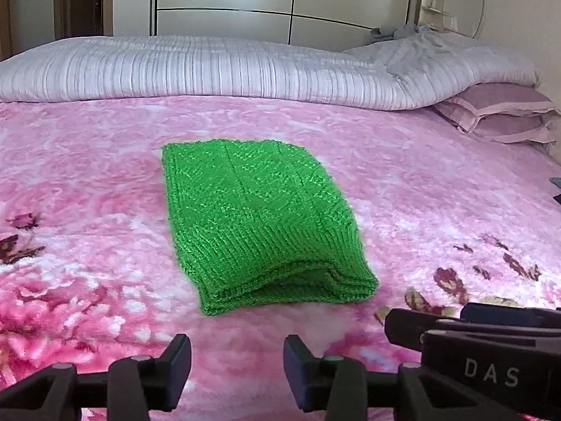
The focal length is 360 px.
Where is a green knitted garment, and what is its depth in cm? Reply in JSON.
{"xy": [264, 228], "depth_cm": 32.7}
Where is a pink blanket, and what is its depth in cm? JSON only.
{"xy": [31, 253], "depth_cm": 33.3}
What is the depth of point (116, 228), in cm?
38.2
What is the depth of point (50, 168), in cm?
50.8
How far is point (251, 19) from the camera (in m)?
1.877
